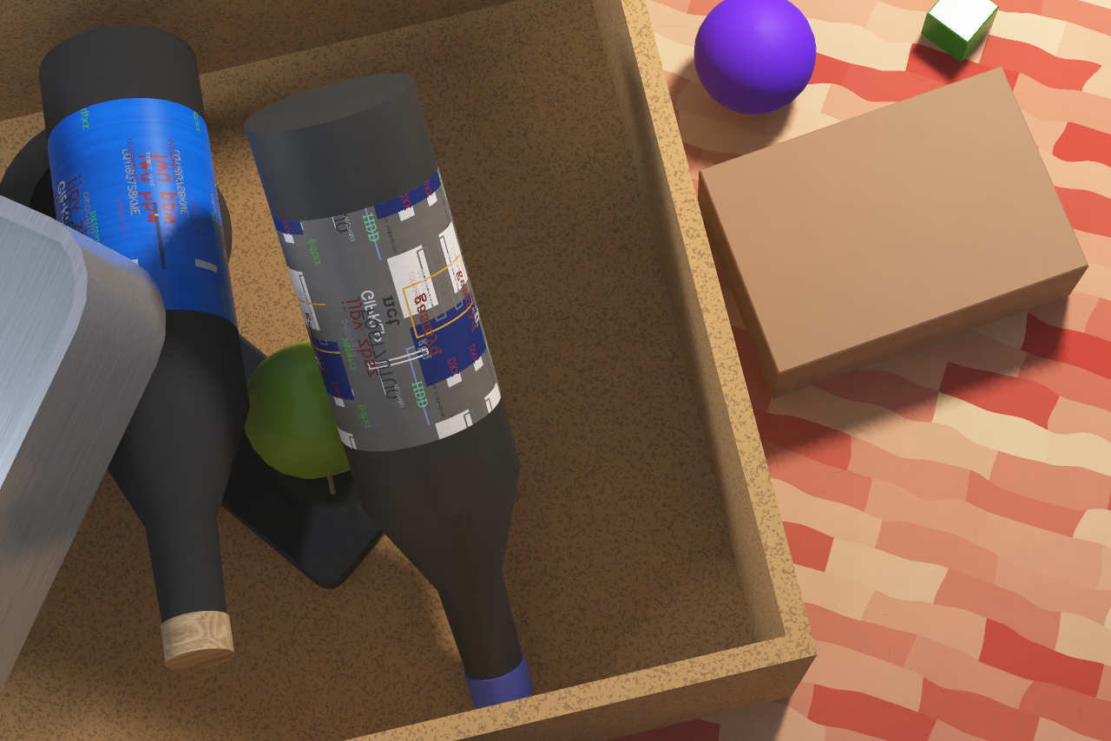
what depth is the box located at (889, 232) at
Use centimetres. 101.5
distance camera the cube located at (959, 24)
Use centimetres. 106.6
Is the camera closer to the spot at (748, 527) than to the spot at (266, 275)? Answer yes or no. Yes
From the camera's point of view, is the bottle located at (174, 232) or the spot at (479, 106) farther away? spot at (479, 106)
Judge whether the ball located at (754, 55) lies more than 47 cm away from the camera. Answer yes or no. Yes
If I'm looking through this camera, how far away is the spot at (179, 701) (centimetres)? 102.1
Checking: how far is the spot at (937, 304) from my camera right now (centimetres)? 100.4
